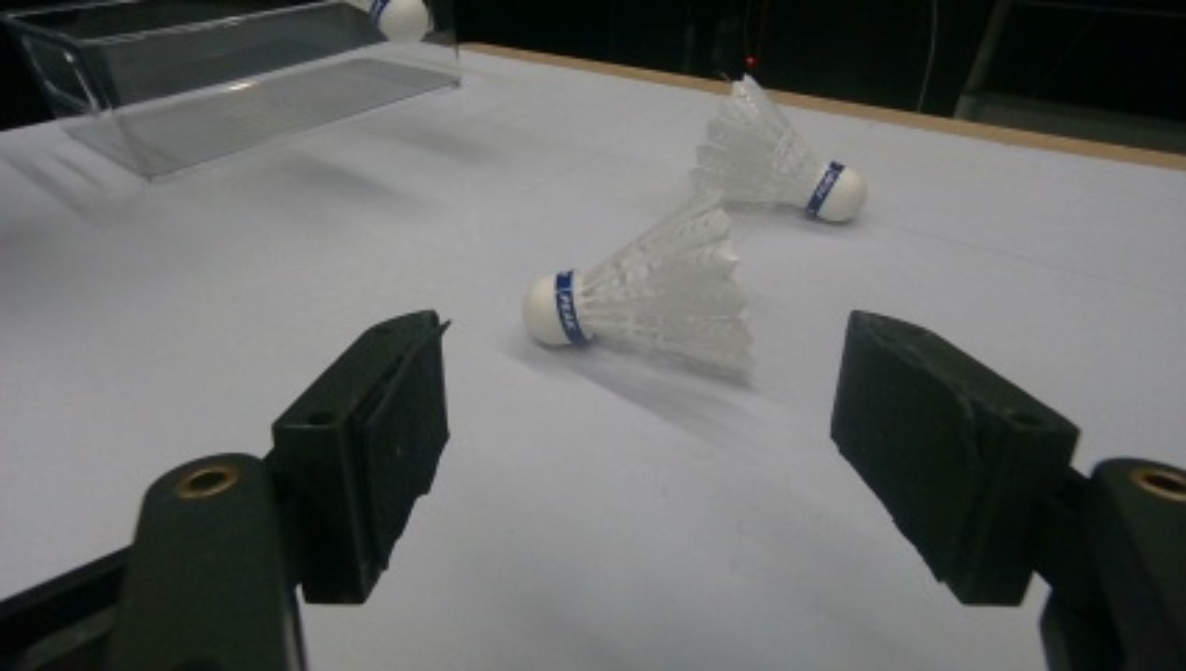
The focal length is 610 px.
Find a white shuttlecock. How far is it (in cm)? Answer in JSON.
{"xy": [759, 166], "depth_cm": 28.8}
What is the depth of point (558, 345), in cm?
22.0
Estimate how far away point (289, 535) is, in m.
0.065
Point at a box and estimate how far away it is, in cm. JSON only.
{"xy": [180, 79], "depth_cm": 34.6}
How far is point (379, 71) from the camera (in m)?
0.438
